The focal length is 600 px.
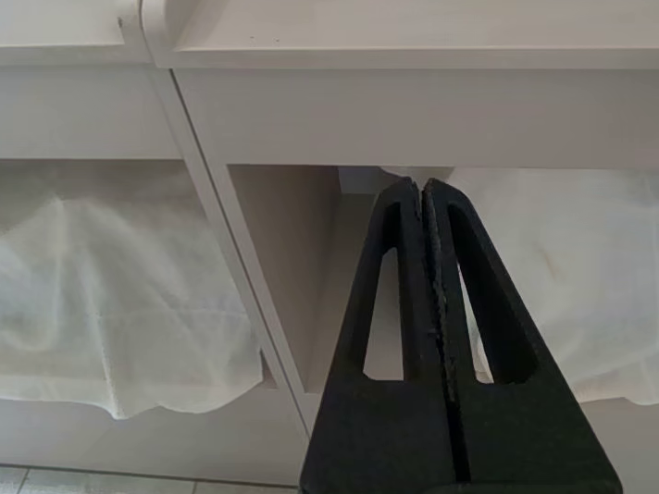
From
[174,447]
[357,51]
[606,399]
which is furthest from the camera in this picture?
[174,447]

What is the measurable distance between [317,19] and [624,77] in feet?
0.61

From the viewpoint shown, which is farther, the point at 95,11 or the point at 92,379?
the point at 92,379

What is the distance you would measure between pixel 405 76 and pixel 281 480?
84.3 cm

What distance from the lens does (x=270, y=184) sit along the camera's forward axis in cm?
57.5

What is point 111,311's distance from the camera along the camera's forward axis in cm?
75.2

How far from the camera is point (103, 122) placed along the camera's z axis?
0.44 m

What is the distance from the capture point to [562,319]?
664 millimetres

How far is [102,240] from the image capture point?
28.15 inches

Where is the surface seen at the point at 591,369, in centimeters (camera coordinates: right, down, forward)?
(30.2, 14.1, 68.1)

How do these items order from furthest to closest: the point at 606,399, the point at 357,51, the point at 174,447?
the point at 174,447 > the point at 606,399 > the point at 357,51

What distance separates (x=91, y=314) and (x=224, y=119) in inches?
17.08

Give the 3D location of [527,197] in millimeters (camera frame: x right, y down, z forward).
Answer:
(191, -48, 572)

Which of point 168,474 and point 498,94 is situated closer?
point 498,94

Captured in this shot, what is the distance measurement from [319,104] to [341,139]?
3.3 centimetres

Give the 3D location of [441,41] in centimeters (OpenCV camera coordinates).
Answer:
(6.5, -12.0, 34.5)

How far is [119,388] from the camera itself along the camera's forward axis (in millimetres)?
781

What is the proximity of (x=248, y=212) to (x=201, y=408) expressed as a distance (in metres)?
0.36

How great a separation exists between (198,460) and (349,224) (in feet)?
1.48

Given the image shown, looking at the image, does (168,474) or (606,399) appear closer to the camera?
(606,399)

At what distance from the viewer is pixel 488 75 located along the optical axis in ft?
1.15

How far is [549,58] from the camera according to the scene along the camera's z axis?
1.097ft

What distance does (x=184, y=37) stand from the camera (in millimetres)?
376
